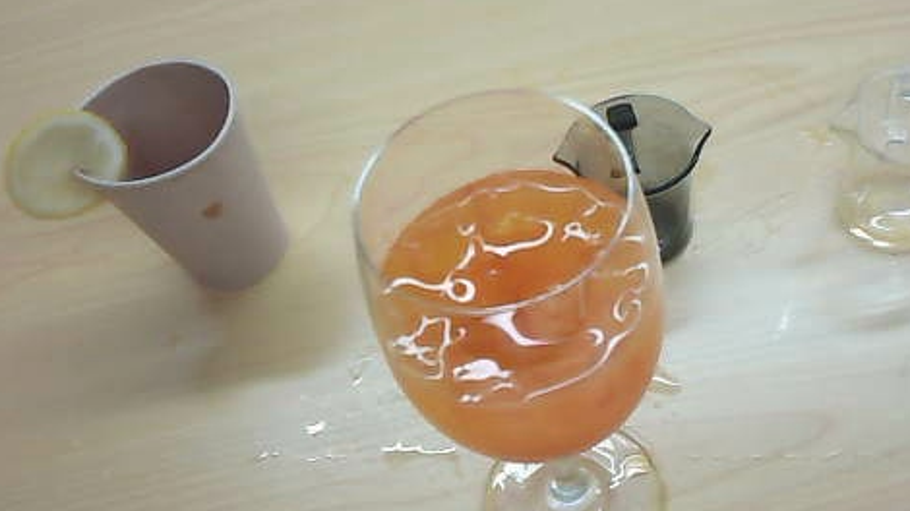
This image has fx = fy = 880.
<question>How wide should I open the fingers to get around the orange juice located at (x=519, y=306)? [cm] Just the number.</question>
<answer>7.3</answer>
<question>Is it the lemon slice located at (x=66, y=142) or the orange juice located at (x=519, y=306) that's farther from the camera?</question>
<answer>lemon slice</answer>
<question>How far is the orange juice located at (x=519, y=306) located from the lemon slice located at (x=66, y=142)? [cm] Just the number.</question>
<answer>26.2</answer>
